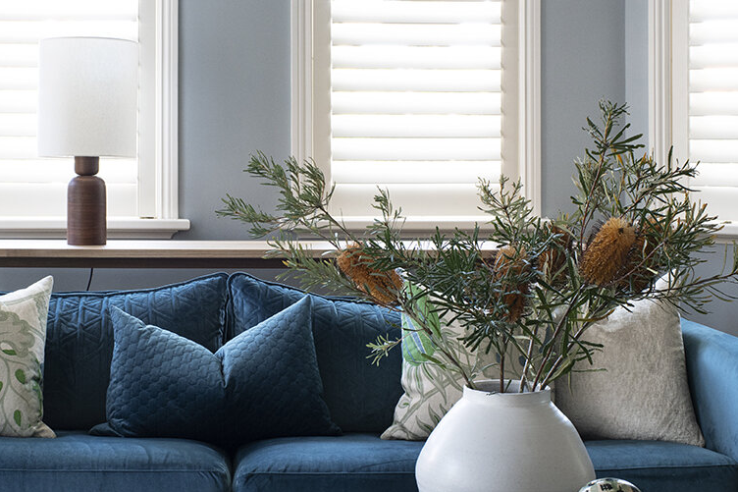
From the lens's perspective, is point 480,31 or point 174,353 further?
point 480,31

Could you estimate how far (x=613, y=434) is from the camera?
2.65m

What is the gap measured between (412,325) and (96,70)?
1488 millimetres

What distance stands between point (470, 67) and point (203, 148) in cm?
100

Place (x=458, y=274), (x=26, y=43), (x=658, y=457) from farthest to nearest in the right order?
(x=26, y=43) → (x=658, y=457) → (x=458, y=274)

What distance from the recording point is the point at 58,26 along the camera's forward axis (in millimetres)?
3723

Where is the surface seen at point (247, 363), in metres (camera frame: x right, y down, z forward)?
(-0.29, 0.29, 2.60)

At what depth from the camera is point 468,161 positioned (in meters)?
3.96

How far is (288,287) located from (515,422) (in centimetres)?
178

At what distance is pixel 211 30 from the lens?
380 cm

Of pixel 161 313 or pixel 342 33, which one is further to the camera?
pixel 342 33

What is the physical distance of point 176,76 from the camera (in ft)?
12.4

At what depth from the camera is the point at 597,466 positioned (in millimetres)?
2367

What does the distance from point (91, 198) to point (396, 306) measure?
6.77 ft

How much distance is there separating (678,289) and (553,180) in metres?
2.63

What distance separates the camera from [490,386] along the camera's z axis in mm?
1537

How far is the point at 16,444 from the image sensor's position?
2.33 m

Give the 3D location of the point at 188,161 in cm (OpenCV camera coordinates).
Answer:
(-64, -30, 380)

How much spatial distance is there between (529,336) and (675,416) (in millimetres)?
1306

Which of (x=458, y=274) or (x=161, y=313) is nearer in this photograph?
(x=458, y=274)

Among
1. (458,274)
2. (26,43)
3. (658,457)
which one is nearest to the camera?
(458,274)

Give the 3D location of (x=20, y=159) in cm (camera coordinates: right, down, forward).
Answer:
(-124, -31, 373)

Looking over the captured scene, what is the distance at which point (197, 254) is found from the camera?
10.9 feet
